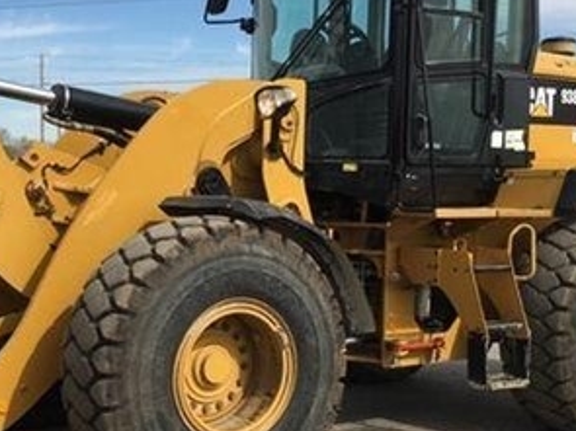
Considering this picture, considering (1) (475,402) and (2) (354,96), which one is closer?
(2) (354,96)

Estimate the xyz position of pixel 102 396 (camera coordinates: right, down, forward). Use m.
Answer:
(-0.69, 0.68, 4.26)

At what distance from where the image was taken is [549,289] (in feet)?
20.2

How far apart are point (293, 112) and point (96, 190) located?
111 cm

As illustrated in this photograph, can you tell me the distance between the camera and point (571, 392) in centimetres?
612

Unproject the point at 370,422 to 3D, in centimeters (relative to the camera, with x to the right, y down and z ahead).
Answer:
(46, 117, 663)

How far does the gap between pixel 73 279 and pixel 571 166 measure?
10.7ft

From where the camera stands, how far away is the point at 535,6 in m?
6.56

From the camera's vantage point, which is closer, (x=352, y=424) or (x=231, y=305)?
(x=231, y=305)

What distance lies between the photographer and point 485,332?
596 cm

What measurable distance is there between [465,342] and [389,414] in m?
0.90

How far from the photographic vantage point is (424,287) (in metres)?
6.13

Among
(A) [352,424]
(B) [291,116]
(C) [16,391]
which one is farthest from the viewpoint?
(A) [352,424]

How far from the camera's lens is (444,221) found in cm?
617

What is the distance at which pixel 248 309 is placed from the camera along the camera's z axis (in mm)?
4726

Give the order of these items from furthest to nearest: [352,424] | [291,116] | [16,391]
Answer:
[352,424]
[291,116]
[16,391]

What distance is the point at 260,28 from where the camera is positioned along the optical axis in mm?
6536

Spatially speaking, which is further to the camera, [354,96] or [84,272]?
[354,96]

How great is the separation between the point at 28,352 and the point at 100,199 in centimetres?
72

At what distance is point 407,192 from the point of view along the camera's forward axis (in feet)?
19.5

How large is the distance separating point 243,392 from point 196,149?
109cm

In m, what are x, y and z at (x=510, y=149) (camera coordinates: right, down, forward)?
(1.20, -0.36, 6.42)

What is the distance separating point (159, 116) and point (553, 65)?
2708mm
